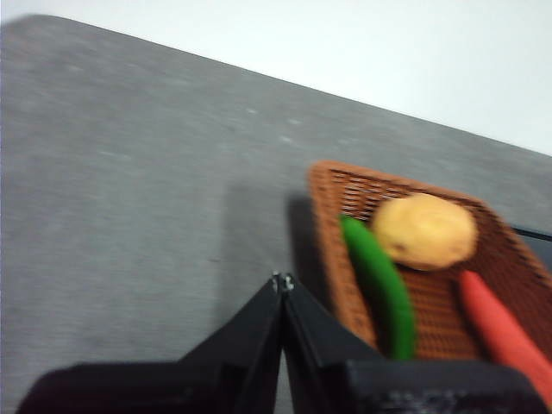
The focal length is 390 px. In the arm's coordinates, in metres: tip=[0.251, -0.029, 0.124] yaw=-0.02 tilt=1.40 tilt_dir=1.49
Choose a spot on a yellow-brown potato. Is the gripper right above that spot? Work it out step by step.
Yellow-brown potato: pixel (424, 231)
Where the gripper would land: below the image
Gap right in the image ≈ 0.138 m
Gap up in the image ≈ 0.163 m
Image right, in the arm's axes = (cos(yaw), sin(yaw)) = (cos(-0.02), sin(-0.02)) = (1.000, -0.020)
Image up, in the arm's axes = (-sin(yaw), cos(yaw)) = (0.020, 1.000)
Move = gap right × image right + gap up × image up = 0.138 × (1.000, -0.020) + 0.163 × (0.020, 1.000) = (0.141, 0.160) m
Goal = tip + move = (0.251, -0.029) + (0.141, 0.160) = (0.392, 0.131) m
Length of the move = √(0.141² + 0.160²) = 0.213 m
Lined up (within 0.02 m)? 0.213 ≥ 0.02, so no
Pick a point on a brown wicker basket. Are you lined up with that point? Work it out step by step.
Brown wicker basket: pixel (345, 185)
Where the gripper would land: below the image
Gap right in the image ≈ 0.082 m
Gap up in the image ≈ 0.231 m
Image right, in the arm's axes = (cos(yaw), sin(yaw)) = (cos(-0.02), sin(-0.02)) = (1.000, -0.020)
Image up, in the arm's axes = (-sin(yaw), cos(yaw)) = (0.020, 1.000)
Move = gap right × image right + gap up × image up = 0.082 × (1.000, -0.020) + 0.231 × (0.020, 1.000) = (0.087, 0.229) m
Goal = tip + move = (0.251, -0.029) + (0.087, 0.229) = (0.338, 0.200) m
Length of the move = √(0.087² + 0.229²) = 0.245 m
Lined up (within 0.02 m)? 0.245 ≥ 0.02, so no
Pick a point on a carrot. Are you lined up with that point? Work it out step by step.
Carrot: pixel (504, 331)
Where the gripper would land: below the image
Gap right in the image ≈ 0.191 m
Gap up in the image ≈ 0.095 m
Image right, in the arm's axes = (cos(yaw), sin(yaw)) = (cos(-0.02), sin(-0.02)) = (1.000, -0.020)
Image up, in the arm's axes = (-sin(yaw), cos(yaw)) = (0.020, 1.000)
Move = gap right × image right + gap up × image up = 0.191 × (1.000, -0.020) + 0.095 × (0.020, 1.000) = (0.193, 0.091) m
Goal = tip + move = (0.251, -0.029) + (0.193, 0.091) = (0.444, 0.062) m
Length of the move = √(0.193² + 0.091²) = 0.213 m
Lined up (within 0.02 m)? 0.213 ≥ 0.02, so no
